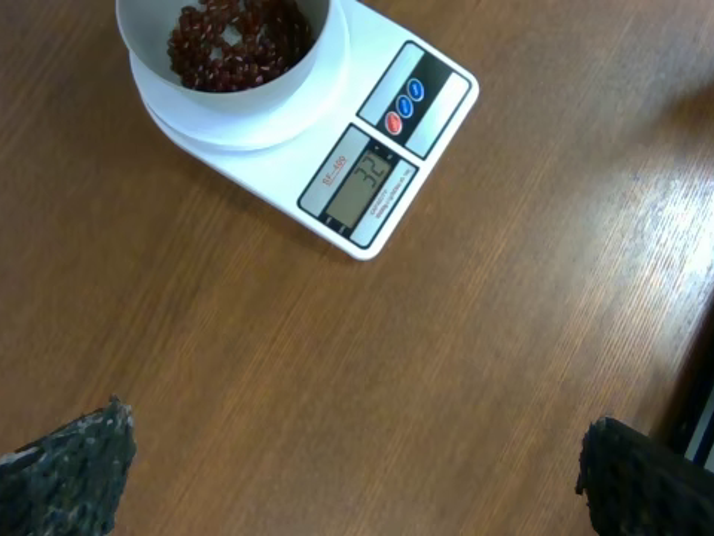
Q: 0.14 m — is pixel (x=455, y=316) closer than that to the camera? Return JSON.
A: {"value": false}
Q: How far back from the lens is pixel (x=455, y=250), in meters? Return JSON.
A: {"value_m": 0.333}
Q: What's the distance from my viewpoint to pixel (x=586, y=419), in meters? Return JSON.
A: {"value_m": 0.315}
